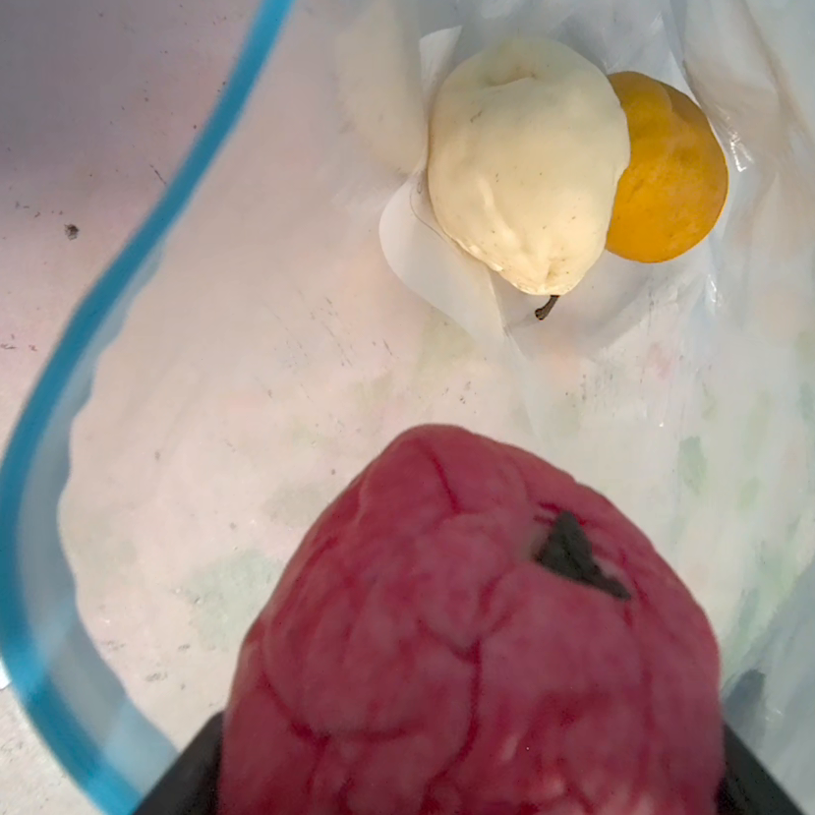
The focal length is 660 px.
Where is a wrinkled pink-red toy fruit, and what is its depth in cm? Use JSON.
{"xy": [473, 628], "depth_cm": 6.9}
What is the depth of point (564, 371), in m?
0.312
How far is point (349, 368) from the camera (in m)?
0.231
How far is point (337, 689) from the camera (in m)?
0.067
